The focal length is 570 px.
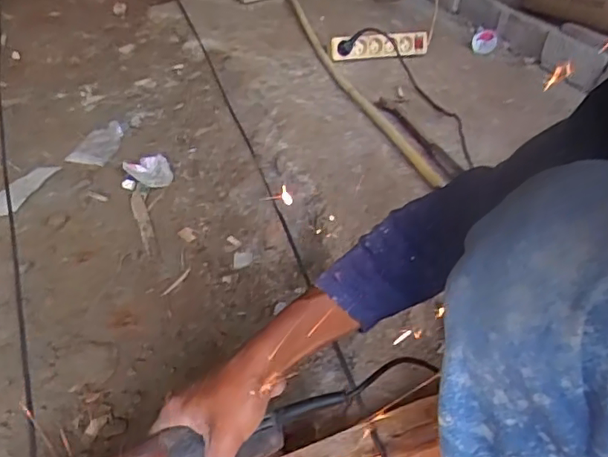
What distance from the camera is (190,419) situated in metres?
0.499

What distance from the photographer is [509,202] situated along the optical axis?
28.3 centimetres

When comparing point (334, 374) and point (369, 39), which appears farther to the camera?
point (369, 39)

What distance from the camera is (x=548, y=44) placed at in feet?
4.790

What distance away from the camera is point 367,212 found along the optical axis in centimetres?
91.4

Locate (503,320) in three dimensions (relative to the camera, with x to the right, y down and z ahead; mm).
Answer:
(92, 42, 262)

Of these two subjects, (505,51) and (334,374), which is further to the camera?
(505,51)

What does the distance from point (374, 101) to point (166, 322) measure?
0.682 m

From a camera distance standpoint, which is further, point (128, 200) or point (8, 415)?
point (128, 200)

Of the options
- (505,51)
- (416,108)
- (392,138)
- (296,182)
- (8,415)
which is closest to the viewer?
(8,415)

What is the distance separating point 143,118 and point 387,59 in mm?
603

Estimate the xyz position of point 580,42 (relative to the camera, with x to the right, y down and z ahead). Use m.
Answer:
(0.669, -0.451, 1.374)

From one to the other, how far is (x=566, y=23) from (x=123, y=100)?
1090 mm

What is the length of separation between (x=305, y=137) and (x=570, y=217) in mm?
867

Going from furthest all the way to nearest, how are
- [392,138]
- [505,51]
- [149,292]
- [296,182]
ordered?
[505,51]
[392,138]
[296,182]
[149,292]

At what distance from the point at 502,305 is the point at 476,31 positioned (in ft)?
4.807

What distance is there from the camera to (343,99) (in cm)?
125.9

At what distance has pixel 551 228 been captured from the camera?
0.825ft

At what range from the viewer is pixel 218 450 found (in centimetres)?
47.4

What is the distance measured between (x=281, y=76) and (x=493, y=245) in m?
1.082

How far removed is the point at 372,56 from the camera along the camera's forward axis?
1395 millimetres

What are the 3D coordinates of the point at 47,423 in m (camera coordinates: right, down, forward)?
(-0.314, 0.239, 0.697)

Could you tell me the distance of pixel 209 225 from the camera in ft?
3.259
